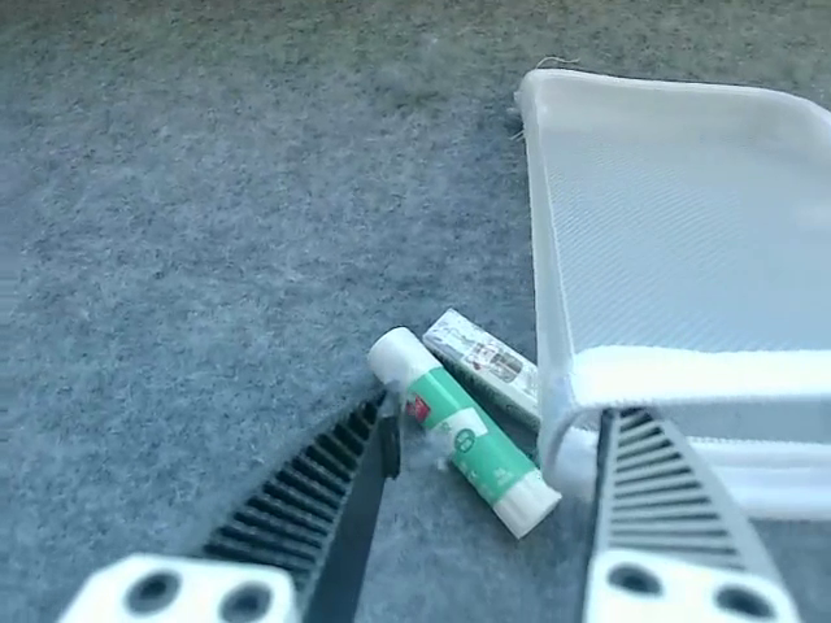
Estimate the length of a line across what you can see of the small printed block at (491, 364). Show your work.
True size ≈ 2.1 cm
Edge pixels: (475, 389), (505, 345)
Size in pixels = √((505 − 475)² + (389 − 345)²) = 53 px
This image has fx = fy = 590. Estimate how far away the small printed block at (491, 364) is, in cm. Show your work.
Depth = focal length × true size / size in pixels = 590 × 2.1 / 53 = 23.4 cm
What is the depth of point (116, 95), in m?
0.358
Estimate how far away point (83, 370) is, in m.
0.249
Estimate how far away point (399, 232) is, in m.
0.281
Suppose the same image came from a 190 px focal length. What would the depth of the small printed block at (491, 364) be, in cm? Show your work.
Depth = focal length × true size / size in pixels = 190 × 2.1 / 53 = 7.5 cm
